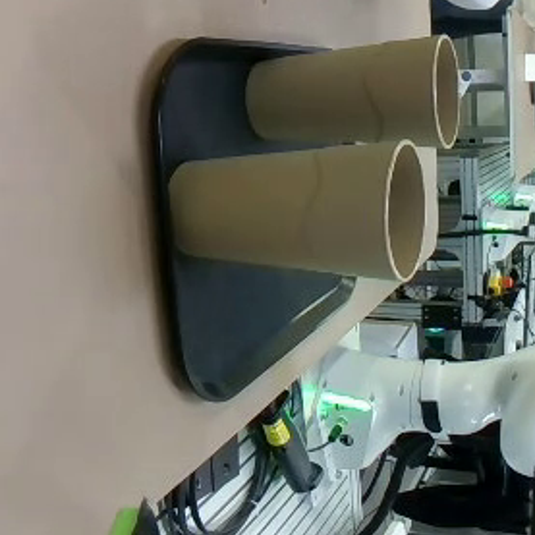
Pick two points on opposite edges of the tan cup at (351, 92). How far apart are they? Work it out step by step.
Actual size ≈ 16.1 cm
Endpoints: (248, 92), (456, 92)
Apparent size = 456 − 248 = 208 px
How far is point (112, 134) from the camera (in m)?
0.395
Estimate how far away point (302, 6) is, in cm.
65.5
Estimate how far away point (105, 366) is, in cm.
39.3
